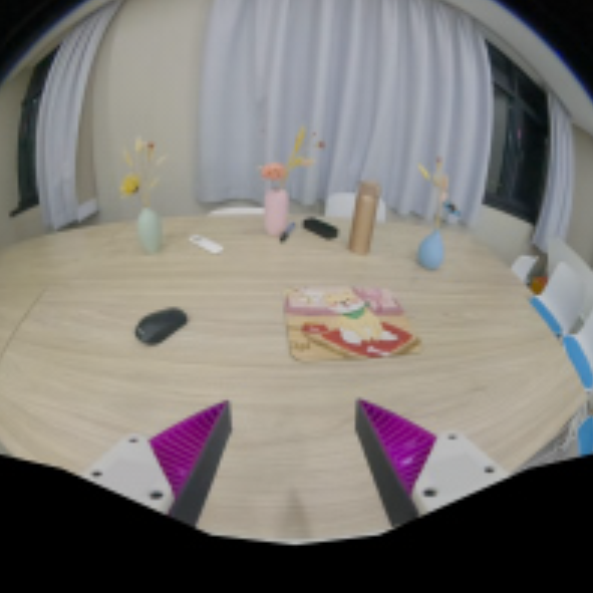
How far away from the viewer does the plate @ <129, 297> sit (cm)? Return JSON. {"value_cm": null}
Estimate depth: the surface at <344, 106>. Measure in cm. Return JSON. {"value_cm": 100.0}
